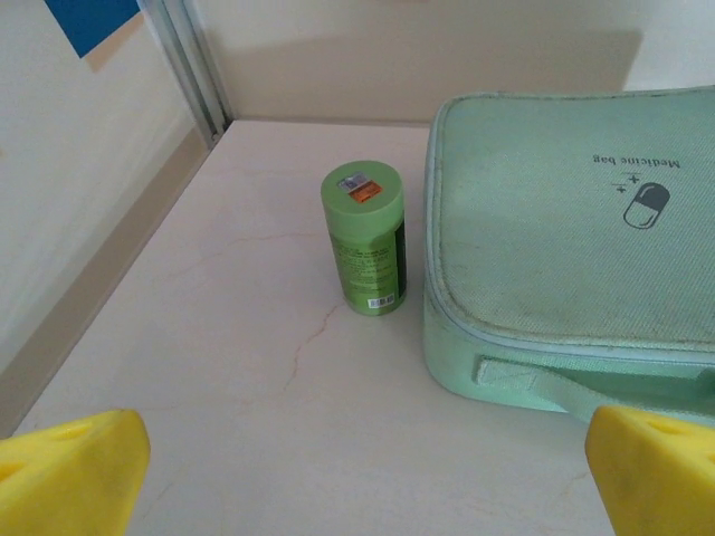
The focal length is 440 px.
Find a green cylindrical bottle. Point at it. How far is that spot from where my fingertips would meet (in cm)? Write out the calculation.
Where the fingertips would meet: pixel (365, 430), depth ≈ 9.4 cm
Green cylindrical bottle: pixel (363, 198), depth ≈ 25.7 cm
Ahead = object depth − fingertip depth = 25.7 − 9.4 = 16.3 cm
Right of the fingertips ≈ 0.2 cm
Down from the fingertips ≈ -7.5 cm
Straight-line distance = √(ahead² + right² + down²) = √(16.3² + 0.2² + (-7.5)²) = 17.9 cm
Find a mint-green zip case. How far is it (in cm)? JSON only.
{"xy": [570, 206], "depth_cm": 26.1}
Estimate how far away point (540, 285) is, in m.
0.23
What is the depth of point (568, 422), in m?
0.27
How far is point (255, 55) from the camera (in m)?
0.49
